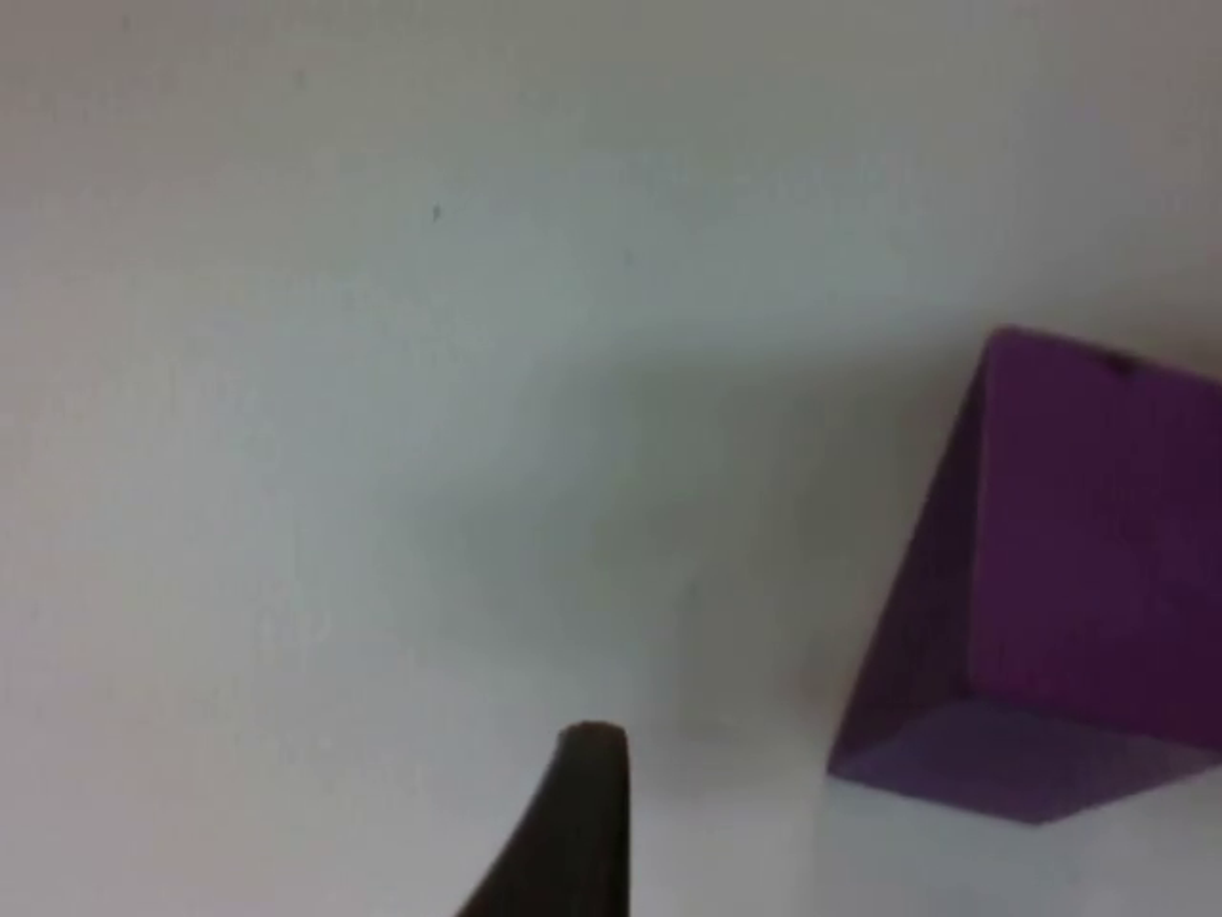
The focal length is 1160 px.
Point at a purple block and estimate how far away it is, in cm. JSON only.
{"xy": [1079, 574], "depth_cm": 12.0}
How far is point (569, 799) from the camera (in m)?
0.098
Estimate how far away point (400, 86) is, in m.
0.126
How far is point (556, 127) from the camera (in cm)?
12.7
